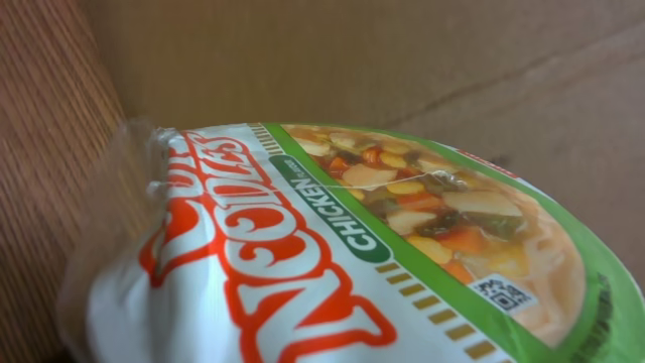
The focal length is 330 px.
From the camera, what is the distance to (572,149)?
173 mm

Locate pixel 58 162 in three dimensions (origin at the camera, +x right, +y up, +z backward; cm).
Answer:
(-16.0, 1.1, -19.8)

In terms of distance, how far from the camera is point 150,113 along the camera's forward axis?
26.0 centimetres

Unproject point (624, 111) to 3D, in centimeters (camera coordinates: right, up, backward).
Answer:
(15.4, 3.5, -16.4)

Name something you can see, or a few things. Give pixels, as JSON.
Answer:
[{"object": "lid", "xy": [333, 263]}, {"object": "small square code", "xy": [500, 293]}]

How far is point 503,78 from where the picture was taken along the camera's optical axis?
179mm

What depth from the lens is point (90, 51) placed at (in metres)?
0.248

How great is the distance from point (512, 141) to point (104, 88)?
11.22 inches

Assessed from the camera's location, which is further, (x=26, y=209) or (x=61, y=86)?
(x=61, y=86)

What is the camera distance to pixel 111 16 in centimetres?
26.0

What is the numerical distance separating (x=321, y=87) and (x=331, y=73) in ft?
0.035

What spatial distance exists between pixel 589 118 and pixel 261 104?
0.192 meters

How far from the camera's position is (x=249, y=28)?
8.85 inches

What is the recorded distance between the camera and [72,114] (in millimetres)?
218

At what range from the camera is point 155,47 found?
0.824ft

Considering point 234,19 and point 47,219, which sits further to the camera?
point 234,19

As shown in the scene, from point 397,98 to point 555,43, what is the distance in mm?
84

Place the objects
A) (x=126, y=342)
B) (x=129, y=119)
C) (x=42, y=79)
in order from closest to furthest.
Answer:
(x=126, y=342)
(x=42, y=79)
(x=129, y=119)
